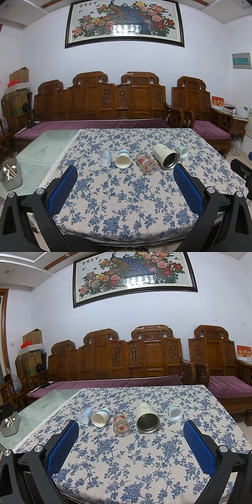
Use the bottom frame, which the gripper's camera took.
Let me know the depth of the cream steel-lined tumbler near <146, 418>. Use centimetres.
Around 49.0 centimetres
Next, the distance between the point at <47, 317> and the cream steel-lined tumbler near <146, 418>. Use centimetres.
Around 244.8 centimetres
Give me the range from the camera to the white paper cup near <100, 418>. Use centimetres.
Around 53.0 centimetres
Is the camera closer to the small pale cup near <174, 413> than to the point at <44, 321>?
Yes
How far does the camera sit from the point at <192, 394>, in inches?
Around 28.7 inches
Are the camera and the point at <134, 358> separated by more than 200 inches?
No
